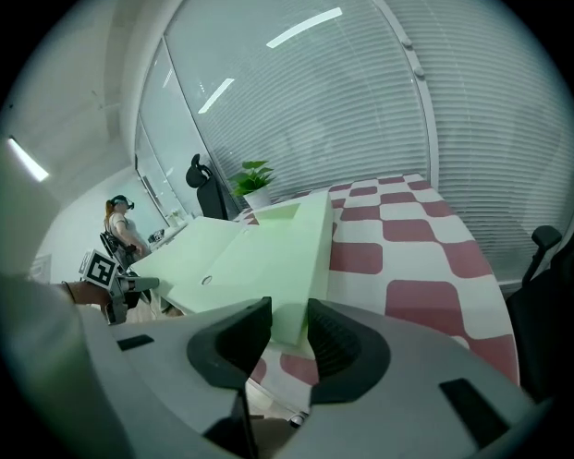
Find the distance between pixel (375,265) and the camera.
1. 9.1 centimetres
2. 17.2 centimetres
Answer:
2
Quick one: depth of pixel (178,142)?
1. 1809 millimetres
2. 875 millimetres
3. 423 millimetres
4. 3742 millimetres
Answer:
2
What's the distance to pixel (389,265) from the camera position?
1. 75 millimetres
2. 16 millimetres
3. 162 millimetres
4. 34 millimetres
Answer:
3
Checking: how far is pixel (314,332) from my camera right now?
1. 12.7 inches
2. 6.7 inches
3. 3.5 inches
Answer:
3
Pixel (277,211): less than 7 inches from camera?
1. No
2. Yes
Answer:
1
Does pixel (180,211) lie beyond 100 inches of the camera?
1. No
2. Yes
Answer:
1
